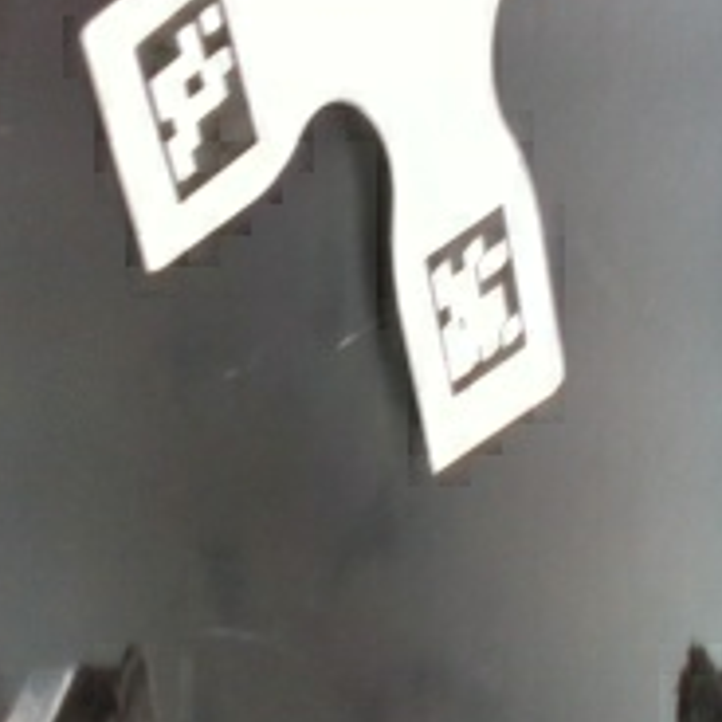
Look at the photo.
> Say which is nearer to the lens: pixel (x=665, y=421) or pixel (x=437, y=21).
Going with pixel (x=437, y=21).
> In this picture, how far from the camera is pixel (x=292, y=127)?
Estimated at 14 centimeters.
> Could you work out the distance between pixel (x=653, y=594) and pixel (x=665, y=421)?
About 3 centimeters, straight-line.
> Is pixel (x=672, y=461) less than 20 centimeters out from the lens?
Yes.
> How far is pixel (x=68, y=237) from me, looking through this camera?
That's 15 centimeters.
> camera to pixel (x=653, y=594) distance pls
About 16 centimeters from the camera.
